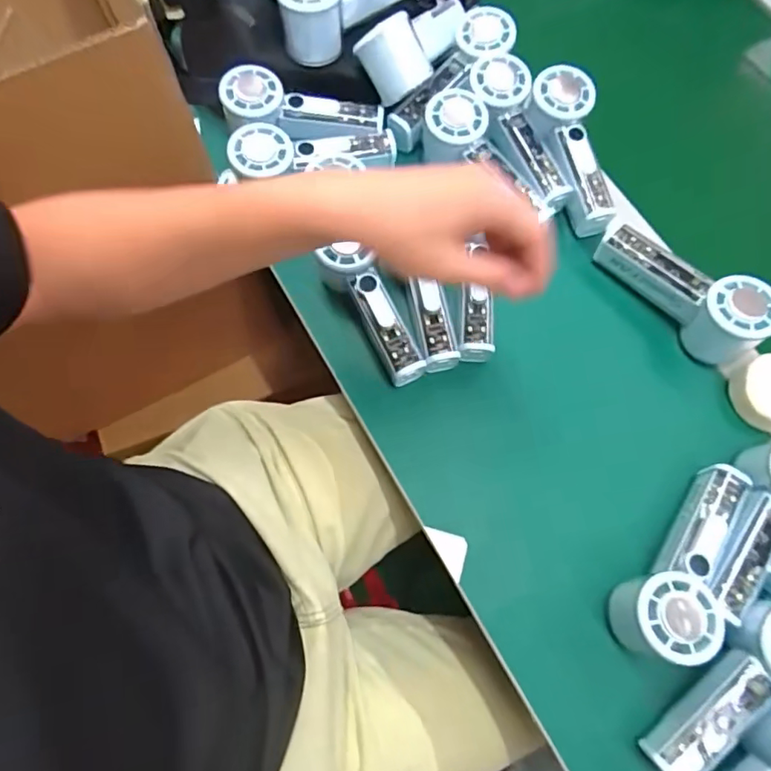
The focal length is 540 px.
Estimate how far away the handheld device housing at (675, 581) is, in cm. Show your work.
Edges: (719, 463), (682, 666)
Actual span ≈ 15.5 cm
Span in pixels = √((719 - 682)² + (666 - 463)²) = 206 px
Depth = focal length × actual span / span in pixels = 540 × 15.5 / 206 = 40.6 cm
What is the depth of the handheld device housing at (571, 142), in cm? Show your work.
Edges: (555, 65), (583, 238)
Actual span ≈ 16.5 cm
Span in pixels = √((583 - 555)² + (238 - 65)²) = 175 px
Depth = focal length × actual span / span in pixels = 540 × 16.5 / 175 = 50.9 cm
